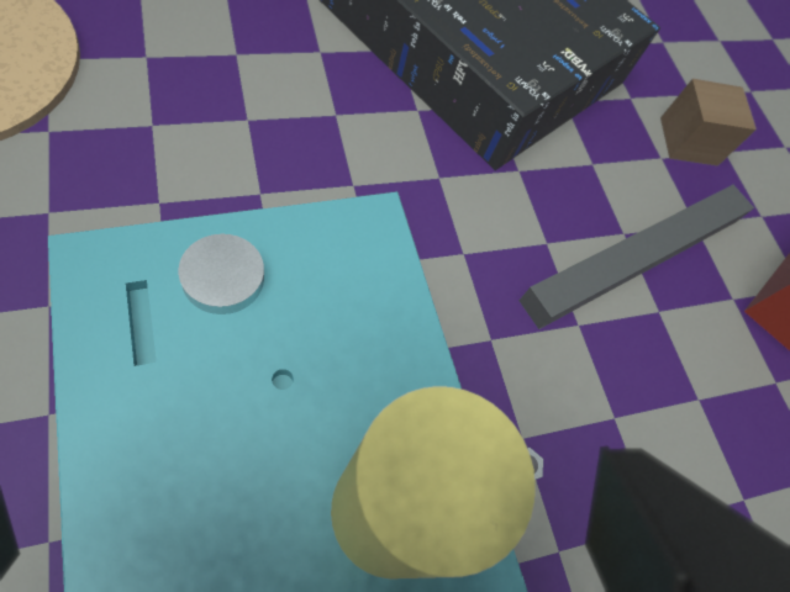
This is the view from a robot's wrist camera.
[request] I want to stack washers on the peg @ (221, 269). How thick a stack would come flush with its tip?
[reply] Roughly 6 mm
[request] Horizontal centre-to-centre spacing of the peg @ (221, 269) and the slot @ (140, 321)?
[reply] Roughly 28 mm
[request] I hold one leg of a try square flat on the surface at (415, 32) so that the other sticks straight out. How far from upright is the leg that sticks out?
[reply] Roughly 90°
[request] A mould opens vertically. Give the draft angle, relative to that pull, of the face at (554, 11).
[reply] Roughly 90°
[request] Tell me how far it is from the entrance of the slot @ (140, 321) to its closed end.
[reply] Roughly 6 mm
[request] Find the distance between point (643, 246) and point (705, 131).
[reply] Roughly 66 mm
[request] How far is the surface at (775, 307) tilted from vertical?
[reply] Roughly 0°
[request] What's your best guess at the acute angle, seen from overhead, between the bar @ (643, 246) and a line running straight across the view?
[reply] Roughly 31°
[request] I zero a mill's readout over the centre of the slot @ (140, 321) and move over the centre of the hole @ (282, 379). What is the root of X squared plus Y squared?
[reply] Roughly 47 mm
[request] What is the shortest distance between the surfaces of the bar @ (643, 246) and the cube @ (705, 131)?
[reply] Roughly 20 mm
